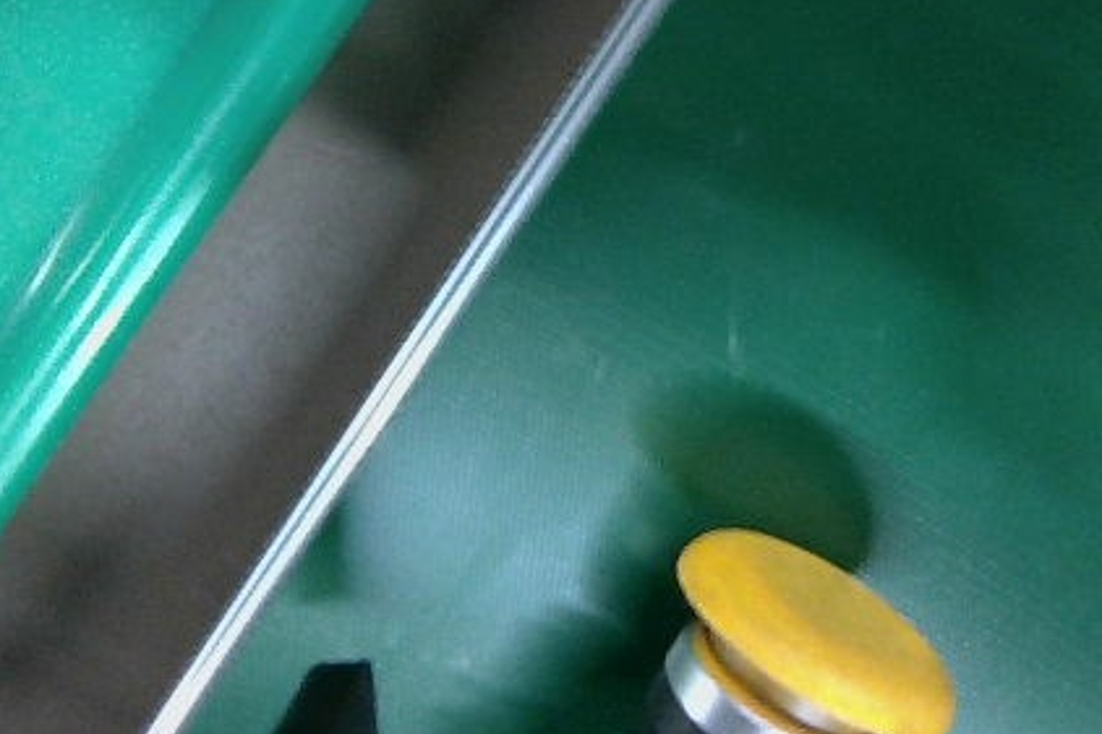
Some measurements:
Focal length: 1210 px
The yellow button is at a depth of six inches.
